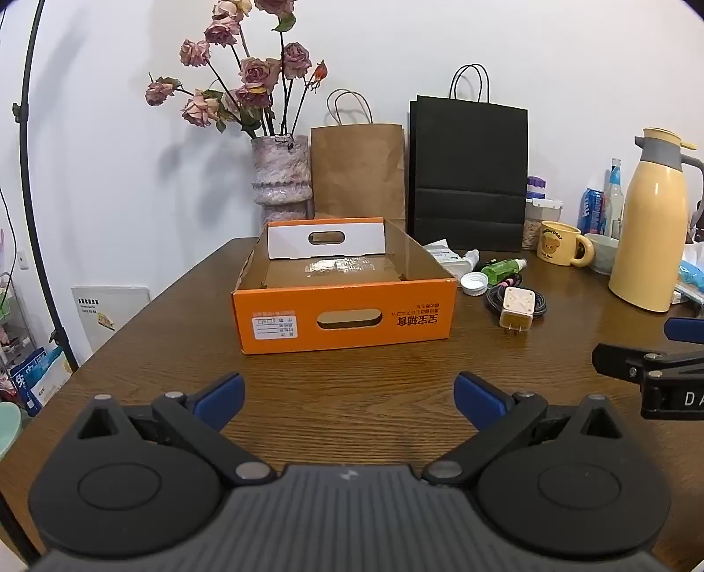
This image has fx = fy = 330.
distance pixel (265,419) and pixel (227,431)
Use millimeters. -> 34 millimeters.
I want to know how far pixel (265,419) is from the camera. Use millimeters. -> 251 millimeters.
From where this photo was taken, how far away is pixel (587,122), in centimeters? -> 65 centimeters.
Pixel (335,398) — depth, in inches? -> 11 inches.
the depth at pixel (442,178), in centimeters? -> 65 centimeters.
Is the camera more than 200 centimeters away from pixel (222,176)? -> No.
